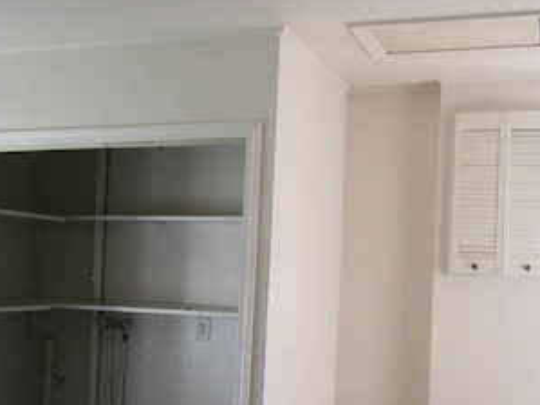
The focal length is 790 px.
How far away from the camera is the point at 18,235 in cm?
422

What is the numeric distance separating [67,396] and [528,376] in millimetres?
2388

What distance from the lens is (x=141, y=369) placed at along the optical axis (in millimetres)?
4106

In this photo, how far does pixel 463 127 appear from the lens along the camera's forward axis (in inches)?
142

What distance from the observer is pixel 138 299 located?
13.5ft

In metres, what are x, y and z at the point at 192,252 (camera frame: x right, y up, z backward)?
(-0.40, -0.26, -4.06)

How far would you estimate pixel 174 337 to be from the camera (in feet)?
13.3

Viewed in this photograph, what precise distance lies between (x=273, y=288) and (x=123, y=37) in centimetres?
114

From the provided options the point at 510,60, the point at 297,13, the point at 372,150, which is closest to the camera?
the point at 297,13

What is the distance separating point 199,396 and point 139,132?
1.53m

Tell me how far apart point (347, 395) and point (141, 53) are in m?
1.88

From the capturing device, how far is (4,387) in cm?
403

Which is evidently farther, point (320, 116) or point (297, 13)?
point (320, 116)

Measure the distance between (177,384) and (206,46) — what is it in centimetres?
182

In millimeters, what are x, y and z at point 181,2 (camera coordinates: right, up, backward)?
(-299, 670, -2718)

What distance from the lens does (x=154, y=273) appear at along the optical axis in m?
4.12

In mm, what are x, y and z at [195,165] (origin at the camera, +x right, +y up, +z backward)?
(-384, 189, -4125)

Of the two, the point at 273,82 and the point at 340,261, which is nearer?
the point at 273,82

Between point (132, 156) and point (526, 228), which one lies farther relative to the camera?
point (132, 156)

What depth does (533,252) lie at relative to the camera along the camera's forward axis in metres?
3.45

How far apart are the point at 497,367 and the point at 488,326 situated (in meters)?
0.19

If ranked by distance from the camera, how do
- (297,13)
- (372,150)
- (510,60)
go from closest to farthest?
(297,13), (510,60), (372,150)

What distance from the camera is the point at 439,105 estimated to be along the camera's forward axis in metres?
3.77
